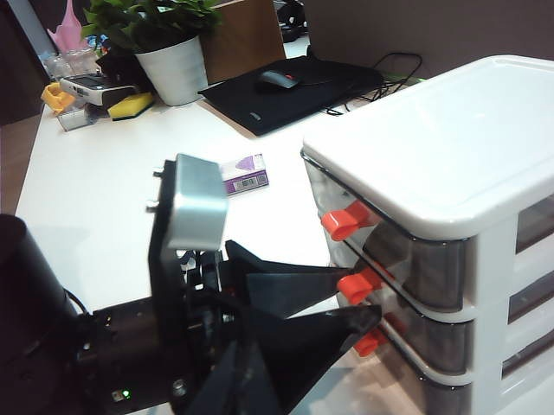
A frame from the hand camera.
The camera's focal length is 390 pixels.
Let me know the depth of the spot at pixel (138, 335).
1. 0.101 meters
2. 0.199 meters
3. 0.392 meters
2
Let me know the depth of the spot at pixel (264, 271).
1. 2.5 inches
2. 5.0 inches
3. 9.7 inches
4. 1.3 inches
3
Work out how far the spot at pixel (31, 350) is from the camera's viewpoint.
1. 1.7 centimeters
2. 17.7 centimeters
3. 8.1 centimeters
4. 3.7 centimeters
2
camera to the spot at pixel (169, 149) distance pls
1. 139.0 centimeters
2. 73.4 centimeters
2
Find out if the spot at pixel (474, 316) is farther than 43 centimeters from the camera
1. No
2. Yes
1
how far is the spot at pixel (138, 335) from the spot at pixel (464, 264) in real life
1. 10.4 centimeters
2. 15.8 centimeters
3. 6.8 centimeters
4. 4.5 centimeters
2
